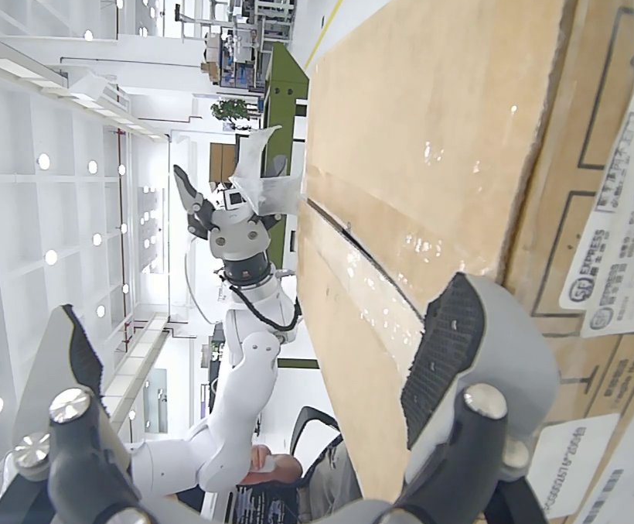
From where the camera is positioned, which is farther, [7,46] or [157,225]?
[157,225]

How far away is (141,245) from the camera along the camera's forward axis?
6.739 m

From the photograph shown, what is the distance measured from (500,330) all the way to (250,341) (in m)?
0.431

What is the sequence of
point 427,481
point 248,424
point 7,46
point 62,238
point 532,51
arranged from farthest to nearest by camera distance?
point 62,238, point 7,46, point 248,424, point 532,51, point 427,481

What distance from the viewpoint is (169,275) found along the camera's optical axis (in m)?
6.764

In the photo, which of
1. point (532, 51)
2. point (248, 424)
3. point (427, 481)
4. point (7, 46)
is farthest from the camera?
point (7, 46)

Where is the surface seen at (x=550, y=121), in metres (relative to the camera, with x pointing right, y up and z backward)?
(0.052, 0.031, -0.086)

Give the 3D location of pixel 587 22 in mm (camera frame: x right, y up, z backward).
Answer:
(56, 50, -79)

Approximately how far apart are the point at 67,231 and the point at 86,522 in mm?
6672

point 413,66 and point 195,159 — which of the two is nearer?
point 413,66

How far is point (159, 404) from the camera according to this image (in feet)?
19.542

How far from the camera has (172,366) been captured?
6.190 metres

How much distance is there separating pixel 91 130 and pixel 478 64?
744.0cm

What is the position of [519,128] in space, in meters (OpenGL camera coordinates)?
(0.048, 0.032, -0.092)

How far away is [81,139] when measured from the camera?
18.792 ft

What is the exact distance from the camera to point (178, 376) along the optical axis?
20.156 ft

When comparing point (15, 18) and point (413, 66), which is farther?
point (15, 18)

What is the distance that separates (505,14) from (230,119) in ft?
21.993

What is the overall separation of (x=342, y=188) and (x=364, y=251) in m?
0.062

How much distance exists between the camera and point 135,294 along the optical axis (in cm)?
675.3

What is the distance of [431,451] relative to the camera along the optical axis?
74mm

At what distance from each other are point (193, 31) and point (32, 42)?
2.412 m

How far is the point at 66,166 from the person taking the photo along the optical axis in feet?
17.794
